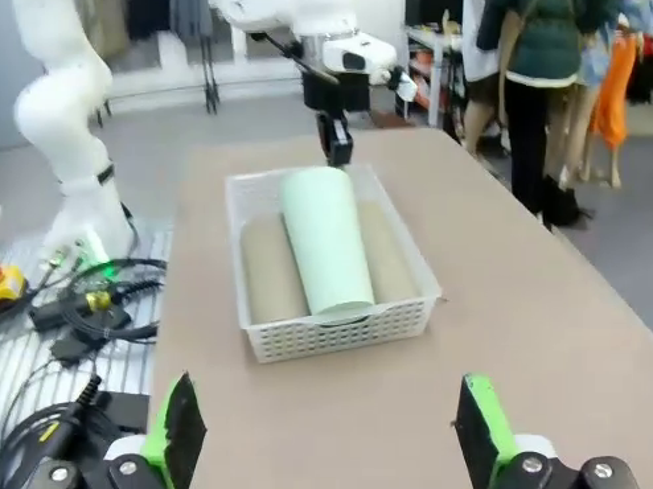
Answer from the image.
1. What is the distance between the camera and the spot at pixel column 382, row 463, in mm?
405 mm.
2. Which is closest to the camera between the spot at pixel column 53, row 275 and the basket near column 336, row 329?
The basket near column 336, row 329.
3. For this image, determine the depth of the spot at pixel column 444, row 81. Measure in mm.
2877 mm.
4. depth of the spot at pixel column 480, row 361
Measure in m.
0.501 m.
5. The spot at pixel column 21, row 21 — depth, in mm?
625 mm.
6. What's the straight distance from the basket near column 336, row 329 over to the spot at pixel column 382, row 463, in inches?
5.8 in.
